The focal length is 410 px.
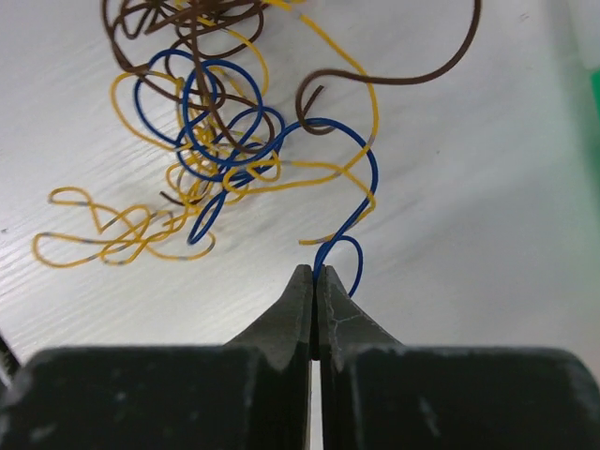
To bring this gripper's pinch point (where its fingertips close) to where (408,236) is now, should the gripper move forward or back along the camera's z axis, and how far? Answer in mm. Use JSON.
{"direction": "forward", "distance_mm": 28}

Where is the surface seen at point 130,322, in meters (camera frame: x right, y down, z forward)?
(-0.081, 0.047, 0.198)

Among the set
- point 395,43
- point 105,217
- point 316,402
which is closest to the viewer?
point 316,402

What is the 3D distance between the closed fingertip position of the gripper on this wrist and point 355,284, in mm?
41

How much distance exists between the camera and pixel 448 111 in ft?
0.549

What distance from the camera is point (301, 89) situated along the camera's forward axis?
172 mm

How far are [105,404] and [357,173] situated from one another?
0.502ft

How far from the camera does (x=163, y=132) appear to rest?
0.182 m

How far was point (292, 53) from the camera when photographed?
0.170m

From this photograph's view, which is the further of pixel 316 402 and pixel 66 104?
pixel 66 104

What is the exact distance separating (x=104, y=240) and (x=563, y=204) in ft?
0.678

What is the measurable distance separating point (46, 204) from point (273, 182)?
4.22 inches

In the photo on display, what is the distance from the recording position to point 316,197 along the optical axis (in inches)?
7.05

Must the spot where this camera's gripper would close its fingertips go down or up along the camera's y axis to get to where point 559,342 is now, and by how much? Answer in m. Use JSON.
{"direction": "down", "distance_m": 0.036}

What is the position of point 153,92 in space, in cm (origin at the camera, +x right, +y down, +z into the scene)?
(-6.3, -5.8, 17.9)

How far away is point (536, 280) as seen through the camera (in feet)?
0.573

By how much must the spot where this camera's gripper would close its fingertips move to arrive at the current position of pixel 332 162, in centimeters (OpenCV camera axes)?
(0.8, -4.4, 2.6)

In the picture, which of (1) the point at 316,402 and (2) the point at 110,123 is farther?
(2) the point at 110,123

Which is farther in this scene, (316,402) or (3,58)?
(3,58)

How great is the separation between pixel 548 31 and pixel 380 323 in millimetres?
142

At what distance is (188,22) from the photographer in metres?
0.166

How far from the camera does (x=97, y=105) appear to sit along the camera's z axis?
7.19 inches

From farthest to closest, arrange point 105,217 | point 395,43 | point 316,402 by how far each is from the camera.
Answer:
point 105,217
point 395,43
point 316,402

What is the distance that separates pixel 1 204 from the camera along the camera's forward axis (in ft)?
0.641

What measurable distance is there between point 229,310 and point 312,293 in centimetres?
9.0

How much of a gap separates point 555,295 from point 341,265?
0.317ft

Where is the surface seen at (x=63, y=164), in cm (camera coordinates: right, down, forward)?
(-10.7, -2.8, 18.9)
